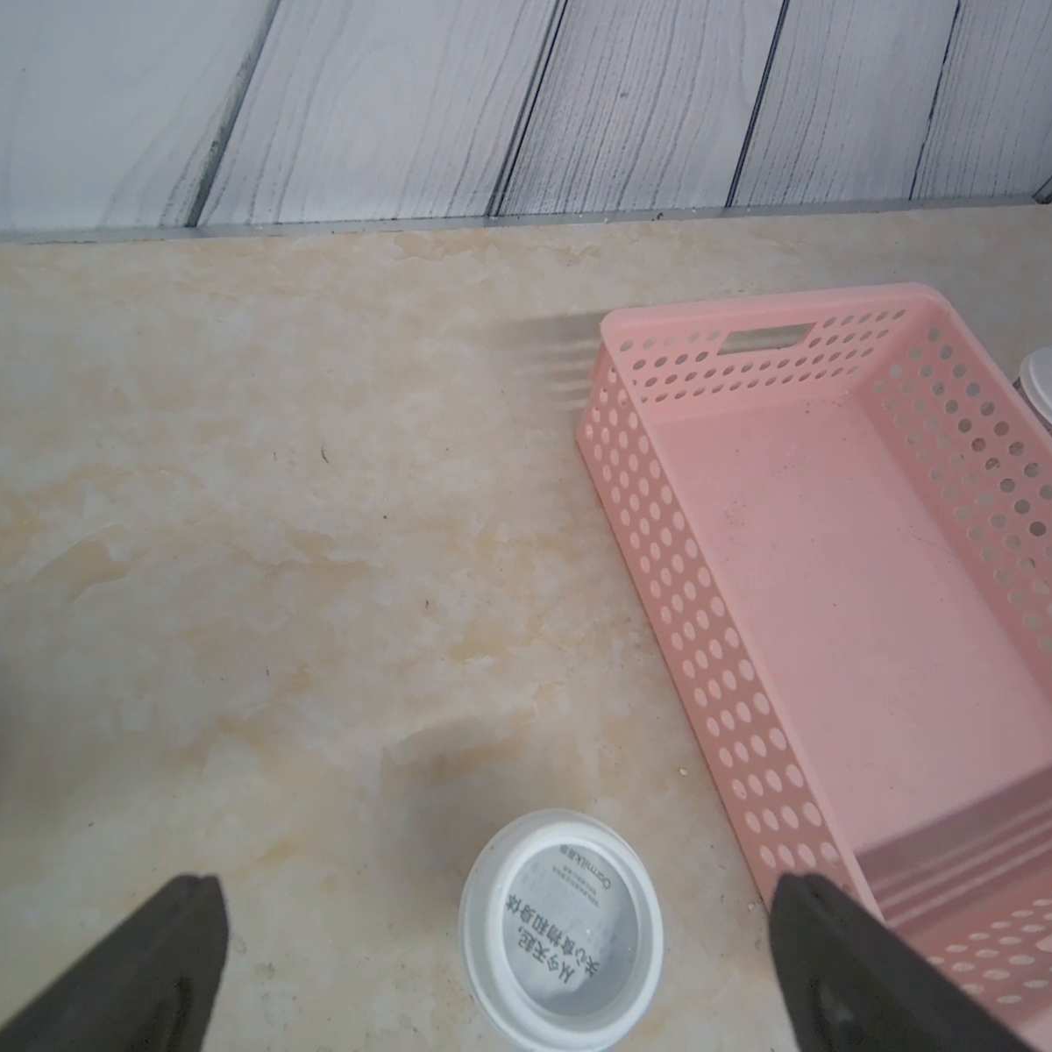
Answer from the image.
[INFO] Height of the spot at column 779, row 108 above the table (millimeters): 63
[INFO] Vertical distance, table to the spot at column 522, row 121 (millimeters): 52
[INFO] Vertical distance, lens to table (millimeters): 294
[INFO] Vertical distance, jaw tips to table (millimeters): 188
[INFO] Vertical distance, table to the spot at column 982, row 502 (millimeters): 38
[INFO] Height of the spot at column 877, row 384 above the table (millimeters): 29
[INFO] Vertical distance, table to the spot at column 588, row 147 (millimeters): 36
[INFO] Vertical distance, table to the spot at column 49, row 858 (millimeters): 0
